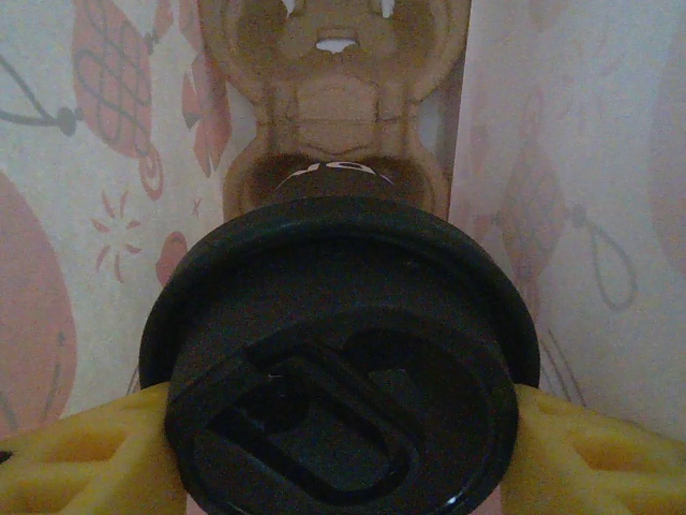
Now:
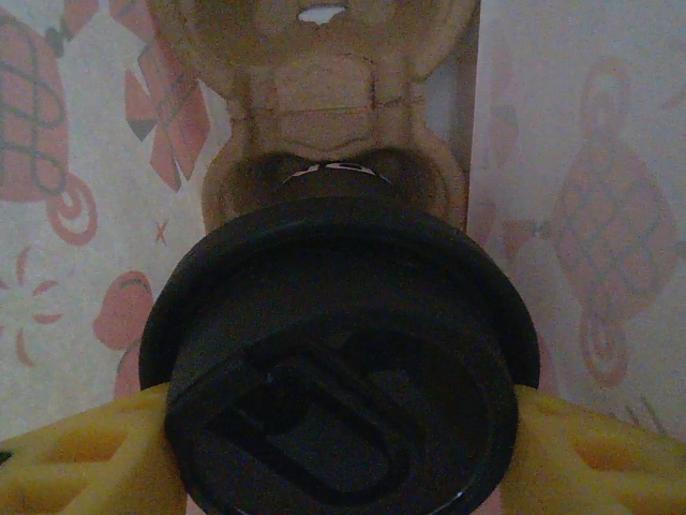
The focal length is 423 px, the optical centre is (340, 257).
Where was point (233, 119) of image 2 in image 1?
[258, 122]
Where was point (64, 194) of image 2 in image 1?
[148, 158]
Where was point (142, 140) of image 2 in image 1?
[189, 129]
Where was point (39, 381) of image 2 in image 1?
[124, 296]
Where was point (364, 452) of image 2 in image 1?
moved
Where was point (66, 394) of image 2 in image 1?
[138, 313]
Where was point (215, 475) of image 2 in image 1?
moved
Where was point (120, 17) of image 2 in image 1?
[185, 31]
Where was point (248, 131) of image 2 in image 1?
[269, 133]
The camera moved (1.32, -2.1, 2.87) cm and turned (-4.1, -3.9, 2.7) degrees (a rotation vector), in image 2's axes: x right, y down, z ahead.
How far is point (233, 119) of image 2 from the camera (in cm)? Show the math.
Match in image 1: (258, 122)
Lens distortion: small
With the camera's turn undone = (258, 122) rotated by (4.1, 3.9, -2.7) degrees = (279, 93)
Parallax in x = 279 − 233 = 46 px
Pixels from centre = 279 − 340 = -61 px
Depth = (focal length × move right − pixels from centre × move ahead) ÷ parallax = (423 × 1.32 − (-61) × 2.87) ÷ 46 = (558.36 − (-175.07)) ÷ 46 = 733.43 ÷ 46 = 15.9 cm
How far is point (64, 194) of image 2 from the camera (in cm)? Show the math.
Match in image 1: (148, 158)
Lens distortion: small
With the camera's turn undone = (148, 158) rotated by (4.1, 3.9, -2.7) degrees = (174, 137)
Parallax in x = 174 − 64 = 110 px
Pixels from centre = 174 − 340 = -166 px
Depth = (focal length × move right − pixels from centre × move ahead) ÷ parallax = (423 × 1.32 − (-166) × 2.87) ÷ 110 = (558.36 − (-476.42)) ÷ 110 = 1034.78 ÷ 110 = 9.4 cm
